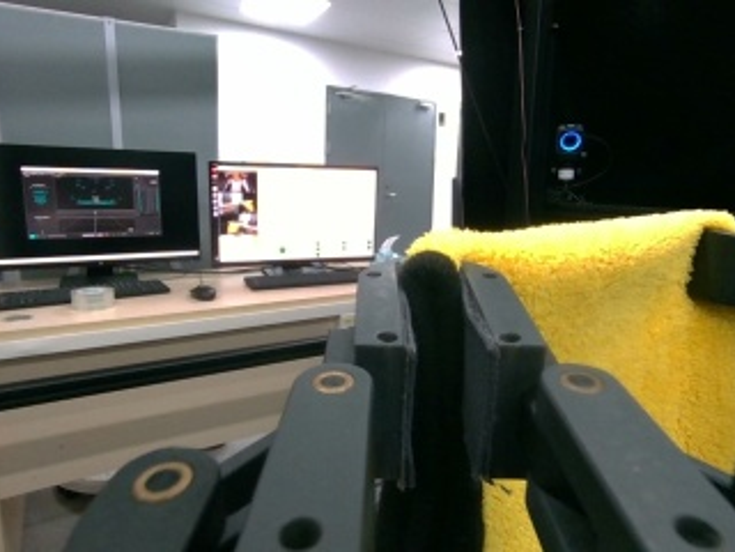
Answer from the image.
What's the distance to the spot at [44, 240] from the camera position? Roughly 149.8 centimeters from the viewpoint.
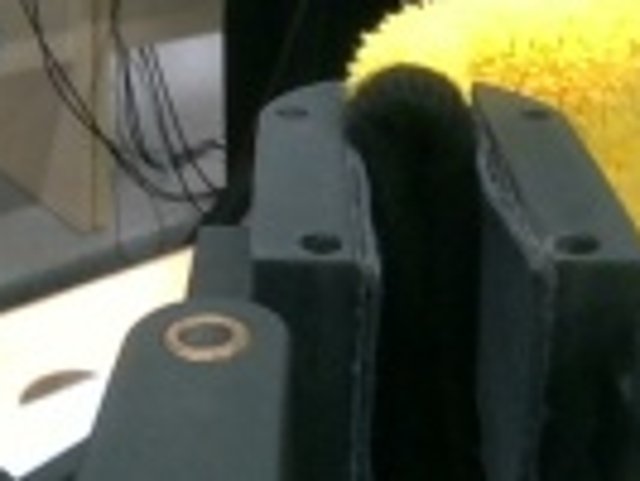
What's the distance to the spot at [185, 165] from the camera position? Roughly 188.0 centimeters from the viewpoint.
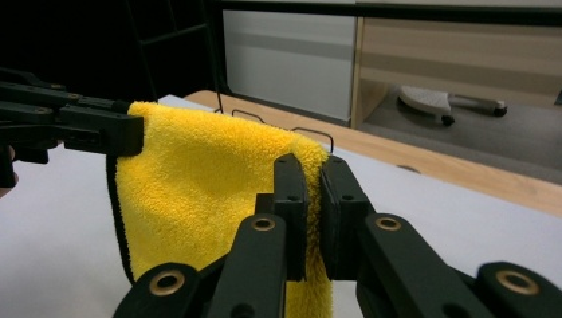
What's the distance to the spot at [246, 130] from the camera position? Roughly 12.1 centimeters from the viewpoint.
